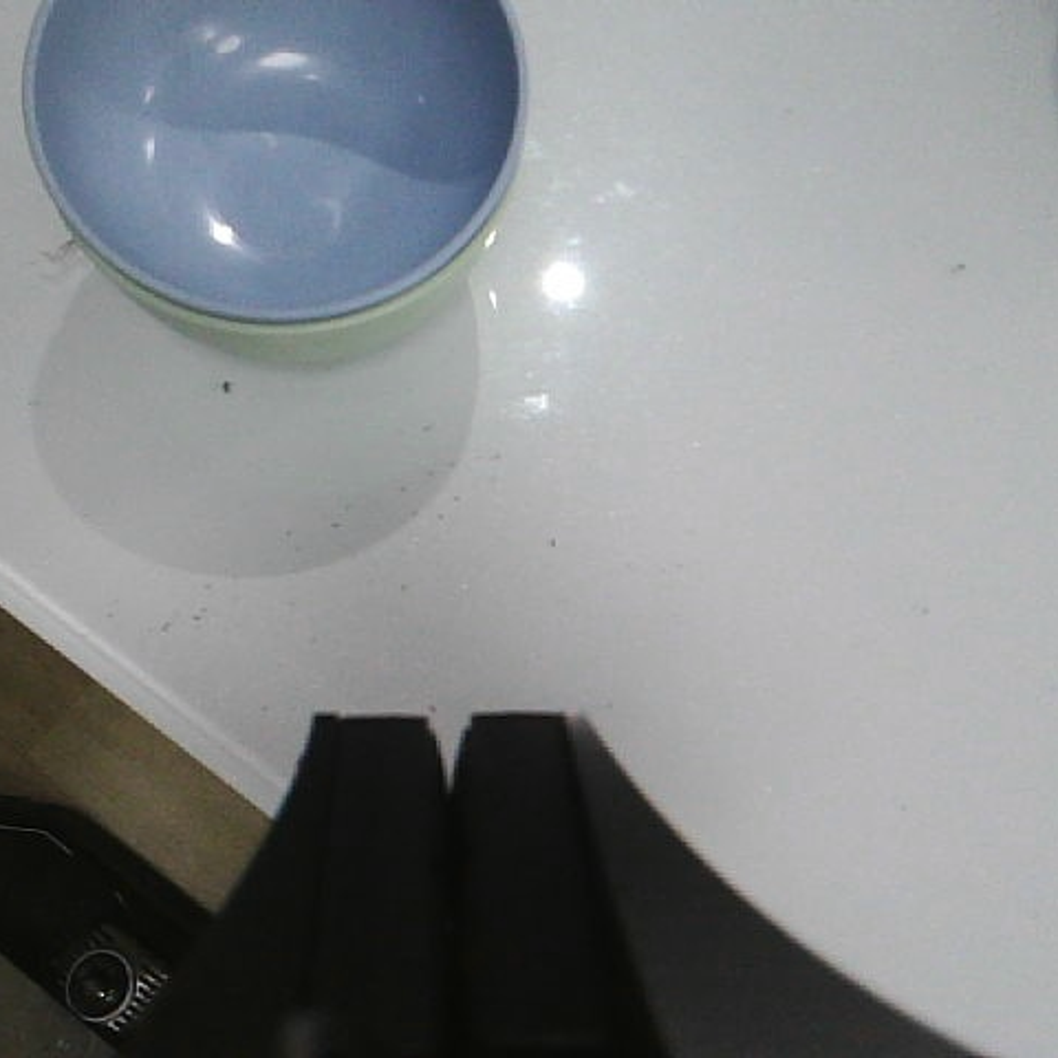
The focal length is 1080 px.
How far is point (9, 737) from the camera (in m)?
1.032
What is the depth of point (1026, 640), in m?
0.320
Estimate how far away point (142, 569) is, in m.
0.325
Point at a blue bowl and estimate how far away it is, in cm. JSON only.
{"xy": [263, 159], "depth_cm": 35.8}
